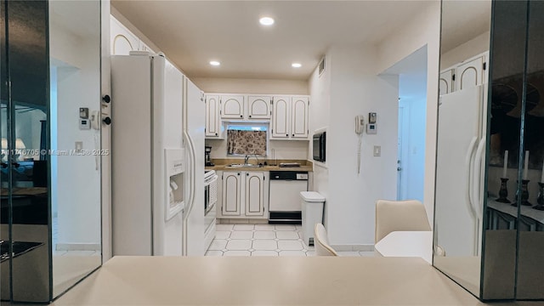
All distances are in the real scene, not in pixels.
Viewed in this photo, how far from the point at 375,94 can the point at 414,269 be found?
9.96ft

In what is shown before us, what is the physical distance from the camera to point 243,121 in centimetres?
489

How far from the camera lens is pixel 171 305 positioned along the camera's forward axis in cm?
49

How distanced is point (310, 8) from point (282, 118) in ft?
7.98

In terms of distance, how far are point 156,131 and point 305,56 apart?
2.67 meters

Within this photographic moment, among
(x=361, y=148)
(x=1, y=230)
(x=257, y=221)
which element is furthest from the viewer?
(x=257, y=221)

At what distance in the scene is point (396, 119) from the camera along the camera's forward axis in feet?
11.0

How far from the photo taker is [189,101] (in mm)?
2164

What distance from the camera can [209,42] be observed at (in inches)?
128

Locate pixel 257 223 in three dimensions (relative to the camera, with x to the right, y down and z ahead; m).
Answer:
(-0.24, 1.20, 4.46)

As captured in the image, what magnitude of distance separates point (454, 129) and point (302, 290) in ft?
1.73

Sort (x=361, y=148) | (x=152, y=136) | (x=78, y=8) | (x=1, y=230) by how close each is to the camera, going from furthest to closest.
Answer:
(x=361, y=148), (x=152, y=136), (x=78, y=8), (x=1, y=230)

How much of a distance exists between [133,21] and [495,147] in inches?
125

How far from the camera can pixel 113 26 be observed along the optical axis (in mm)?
1923

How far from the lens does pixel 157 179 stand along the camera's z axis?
5.54ft

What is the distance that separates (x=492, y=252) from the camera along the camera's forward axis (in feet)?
1.69

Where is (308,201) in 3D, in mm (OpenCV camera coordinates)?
(473, 628, 3465)

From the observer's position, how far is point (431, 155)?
2.26 meters

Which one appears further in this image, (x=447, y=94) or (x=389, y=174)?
(x=389, y=174)

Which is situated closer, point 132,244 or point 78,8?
point 78,8

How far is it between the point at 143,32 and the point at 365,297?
3.39m

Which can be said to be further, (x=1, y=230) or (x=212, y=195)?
(x=212, y=195)

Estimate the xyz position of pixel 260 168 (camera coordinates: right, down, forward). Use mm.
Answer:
(-191, 261, 4402)
